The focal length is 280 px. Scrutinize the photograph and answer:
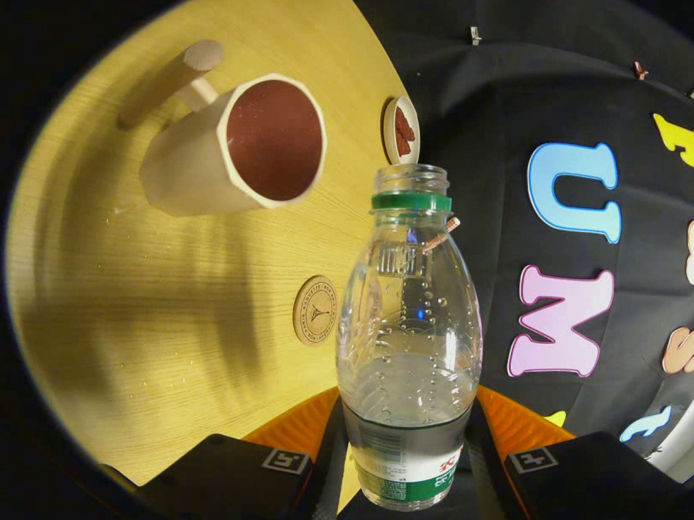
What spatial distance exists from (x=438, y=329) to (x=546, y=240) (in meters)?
0.685

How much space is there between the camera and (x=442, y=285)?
9.2 centimetres

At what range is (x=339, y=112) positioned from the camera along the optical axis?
1.323 ft

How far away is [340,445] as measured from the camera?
90 millimetres

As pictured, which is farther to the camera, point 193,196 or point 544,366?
point 544,366

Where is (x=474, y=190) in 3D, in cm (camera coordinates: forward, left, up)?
(67.4, -33.6, 22.4)

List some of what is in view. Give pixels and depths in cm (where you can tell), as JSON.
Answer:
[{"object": "table", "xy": [141, 295]}, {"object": "pale faceted cup", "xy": [234, 150]}, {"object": "small round wooden coaster", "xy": [316, 310], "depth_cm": 32.8}]

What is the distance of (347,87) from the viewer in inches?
16.70

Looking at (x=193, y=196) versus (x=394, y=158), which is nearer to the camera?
(x=193, y=196)

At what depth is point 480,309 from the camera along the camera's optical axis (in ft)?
2.114

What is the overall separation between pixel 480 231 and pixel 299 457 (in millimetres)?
711

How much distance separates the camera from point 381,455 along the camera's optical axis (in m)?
0.091

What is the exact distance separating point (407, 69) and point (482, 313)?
1.011 m

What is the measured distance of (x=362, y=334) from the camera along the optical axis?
0.097m

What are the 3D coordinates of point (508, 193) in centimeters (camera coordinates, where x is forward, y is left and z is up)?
(63.1, -41.7, 21.2)

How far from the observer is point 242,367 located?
0.732 ft

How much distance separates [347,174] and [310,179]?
11.23 inches

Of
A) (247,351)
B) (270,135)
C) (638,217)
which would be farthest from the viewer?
(638,217)
